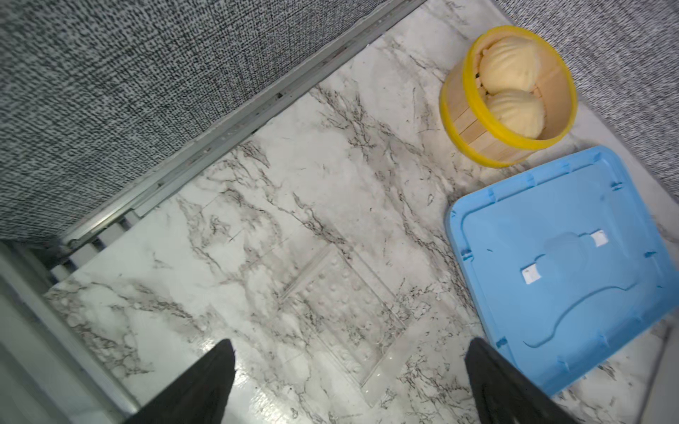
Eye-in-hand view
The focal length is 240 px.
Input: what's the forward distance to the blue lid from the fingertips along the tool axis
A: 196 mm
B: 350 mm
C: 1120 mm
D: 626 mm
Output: A
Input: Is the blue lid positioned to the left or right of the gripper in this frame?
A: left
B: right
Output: B
